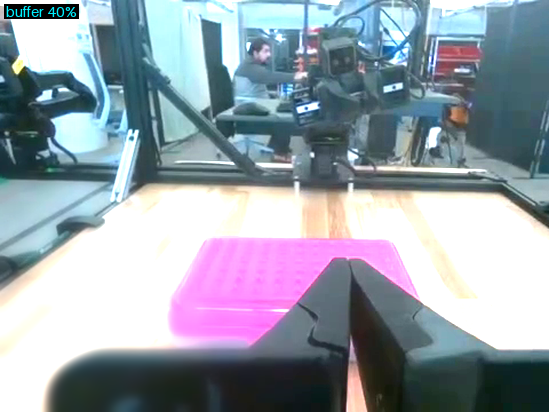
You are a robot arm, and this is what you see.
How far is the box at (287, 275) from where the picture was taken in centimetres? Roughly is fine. approximately 33 cm
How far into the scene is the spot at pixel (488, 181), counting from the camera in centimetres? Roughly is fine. approximately 73 cm
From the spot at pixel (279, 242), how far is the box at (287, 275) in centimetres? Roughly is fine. approximately 7 cm
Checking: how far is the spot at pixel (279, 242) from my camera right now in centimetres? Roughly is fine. approximately 39 cm
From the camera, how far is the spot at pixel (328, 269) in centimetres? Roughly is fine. approximately 10 cm
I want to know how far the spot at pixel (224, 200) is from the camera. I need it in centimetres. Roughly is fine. approximately 69 cm
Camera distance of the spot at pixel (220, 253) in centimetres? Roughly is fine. approximately 37 cm
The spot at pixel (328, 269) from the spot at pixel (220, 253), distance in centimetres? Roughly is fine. approximately 28 cm
